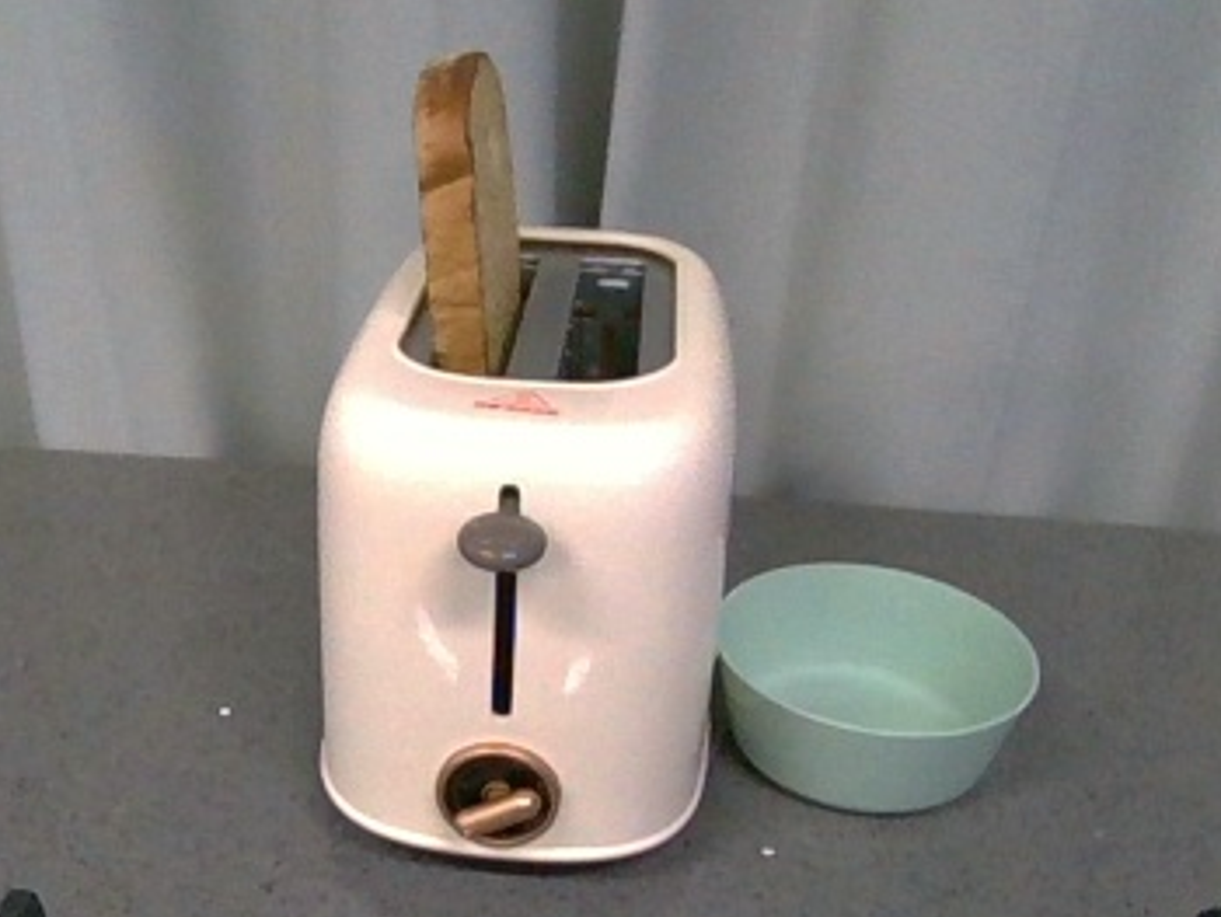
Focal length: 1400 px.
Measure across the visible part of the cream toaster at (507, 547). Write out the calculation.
Physical size ≈ 12.2 cm
Edges: (319, 547), (723, 547)
Size in the image = 723 − 319 = 404 px
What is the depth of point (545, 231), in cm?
56.3
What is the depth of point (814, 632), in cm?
57.9
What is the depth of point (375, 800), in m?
0.46
